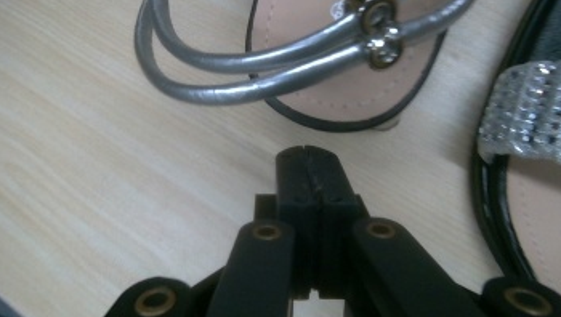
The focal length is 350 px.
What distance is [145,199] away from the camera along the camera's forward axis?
0.163 meters

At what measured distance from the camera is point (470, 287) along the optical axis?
134 millimetres

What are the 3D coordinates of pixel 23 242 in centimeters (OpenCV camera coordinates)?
(-13.6, 4.5, 18.1)

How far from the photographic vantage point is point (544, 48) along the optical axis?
114mm

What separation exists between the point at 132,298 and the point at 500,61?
13.7cm

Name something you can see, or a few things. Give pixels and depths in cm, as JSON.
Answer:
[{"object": "black sandal", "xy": [550, 119], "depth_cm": 9.7}]

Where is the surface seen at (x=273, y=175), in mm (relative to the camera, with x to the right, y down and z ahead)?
(-3, 7, 149)

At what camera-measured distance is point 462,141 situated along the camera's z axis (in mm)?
132

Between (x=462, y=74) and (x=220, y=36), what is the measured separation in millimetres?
99

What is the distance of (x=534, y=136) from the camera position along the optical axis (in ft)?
0.329

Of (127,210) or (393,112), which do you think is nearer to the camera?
(393,112)

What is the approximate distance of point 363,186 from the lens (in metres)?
0.141

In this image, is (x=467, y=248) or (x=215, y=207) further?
(x=215, y=207)

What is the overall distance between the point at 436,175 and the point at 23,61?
0.676 ft

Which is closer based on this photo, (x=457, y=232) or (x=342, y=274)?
(x=342, y=274)

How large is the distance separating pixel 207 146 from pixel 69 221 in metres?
0.085

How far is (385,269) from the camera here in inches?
2.38

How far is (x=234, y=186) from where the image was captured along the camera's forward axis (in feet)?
0.502
